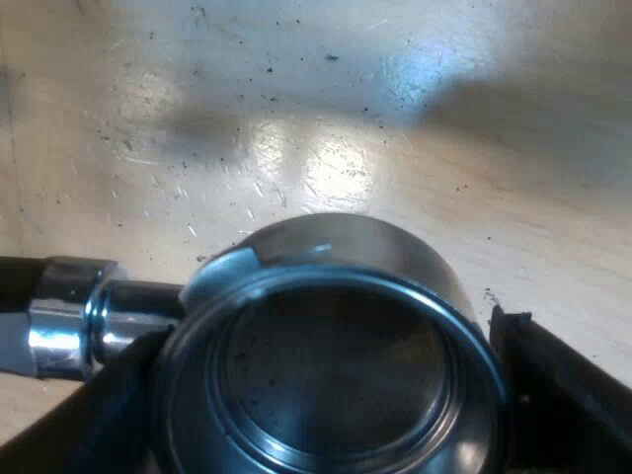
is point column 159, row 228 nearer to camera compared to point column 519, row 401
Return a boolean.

false

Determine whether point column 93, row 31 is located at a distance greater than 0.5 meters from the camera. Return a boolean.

false

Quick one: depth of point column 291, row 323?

around 0.132 meters

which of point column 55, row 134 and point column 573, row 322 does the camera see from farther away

point column 55, row 134

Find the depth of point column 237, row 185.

around 0.247 meters

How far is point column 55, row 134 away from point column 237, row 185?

around 0.087 meters

